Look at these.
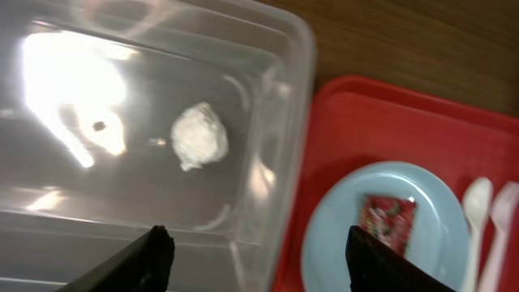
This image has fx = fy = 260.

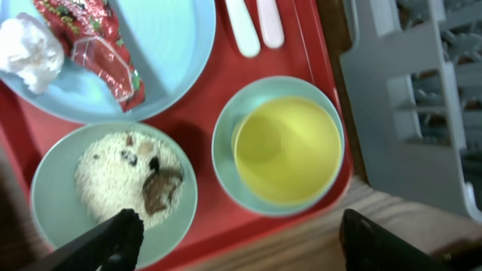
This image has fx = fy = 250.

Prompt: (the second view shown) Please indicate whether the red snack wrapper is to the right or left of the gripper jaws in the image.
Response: left

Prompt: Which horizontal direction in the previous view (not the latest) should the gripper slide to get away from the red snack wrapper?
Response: left

